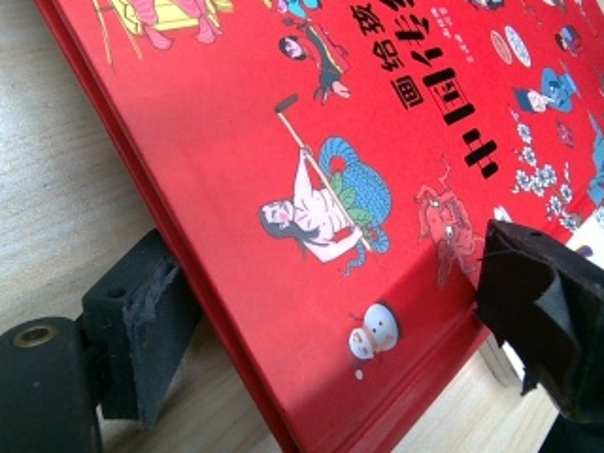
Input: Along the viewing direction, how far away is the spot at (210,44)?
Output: Approximately 8.6 centimetres.
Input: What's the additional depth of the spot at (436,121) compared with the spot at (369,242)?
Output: It's 2.3 centimetres deeper.
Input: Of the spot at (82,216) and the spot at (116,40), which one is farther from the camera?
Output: It would be the spot at (82,216).
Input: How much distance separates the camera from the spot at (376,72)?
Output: Roughly 10.5 centimetres from the viewpoint.
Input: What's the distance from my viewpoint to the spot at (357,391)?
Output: I'd say 7.8 centimetres.
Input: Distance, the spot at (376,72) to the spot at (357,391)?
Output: Around 7.7 centimetres, point to point.
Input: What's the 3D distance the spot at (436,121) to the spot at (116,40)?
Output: It's about 8.0 centimetres.
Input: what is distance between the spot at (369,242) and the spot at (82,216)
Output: They're about 6.8 centimetres apart.
